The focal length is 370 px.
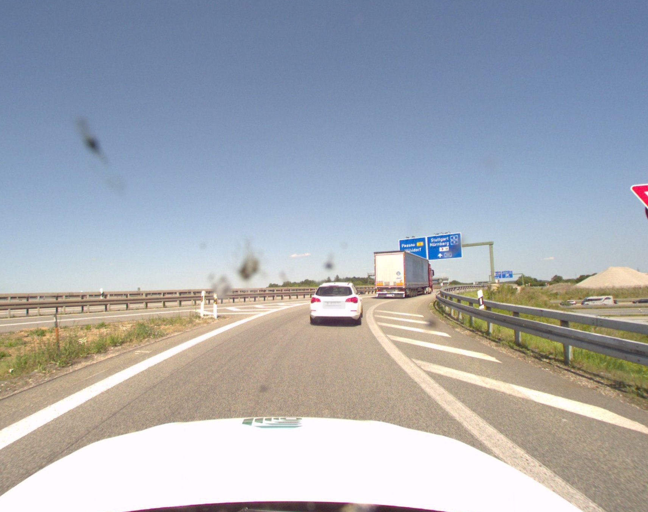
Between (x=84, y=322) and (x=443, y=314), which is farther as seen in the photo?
(x=443, y=314)

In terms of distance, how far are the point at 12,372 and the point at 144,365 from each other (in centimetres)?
218

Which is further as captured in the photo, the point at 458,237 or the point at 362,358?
the point at 458,237

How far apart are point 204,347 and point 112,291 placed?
14806mm

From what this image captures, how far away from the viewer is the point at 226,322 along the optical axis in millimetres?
12668

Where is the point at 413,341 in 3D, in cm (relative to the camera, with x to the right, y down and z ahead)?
(221, 216, 973)

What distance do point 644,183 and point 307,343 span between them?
6.74 m

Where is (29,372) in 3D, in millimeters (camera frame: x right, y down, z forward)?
(-4914, 1907, 5343)

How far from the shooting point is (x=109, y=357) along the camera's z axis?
21.3ft

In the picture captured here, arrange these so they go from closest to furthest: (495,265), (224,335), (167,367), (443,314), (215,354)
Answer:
(167,367)
(215,354)
(224,335)
(443,314)
(495,265)

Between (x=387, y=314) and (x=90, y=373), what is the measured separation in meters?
13.5

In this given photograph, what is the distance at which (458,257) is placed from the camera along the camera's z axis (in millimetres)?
63223

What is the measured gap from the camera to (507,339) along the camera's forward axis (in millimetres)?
10267

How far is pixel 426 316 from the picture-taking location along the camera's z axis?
16720 millimetres

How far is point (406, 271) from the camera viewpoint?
32412mm

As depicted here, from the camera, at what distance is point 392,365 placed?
677 cm

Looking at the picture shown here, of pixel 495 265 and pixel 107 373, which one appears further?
pixel 495 265

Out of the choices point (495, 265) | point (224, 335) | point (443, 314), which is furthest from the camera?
point (495, 265)

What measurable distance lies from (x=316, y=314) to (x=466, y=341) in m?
4.30

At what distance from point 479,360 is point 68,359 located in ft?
25.5

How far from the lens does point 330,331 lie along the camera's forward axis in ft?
36.0

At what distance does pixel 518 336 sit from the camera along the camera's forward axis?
9929 millimetres

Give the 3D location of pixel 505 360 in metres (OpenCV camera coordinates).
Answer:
(3.46, 2.03, 7.67)
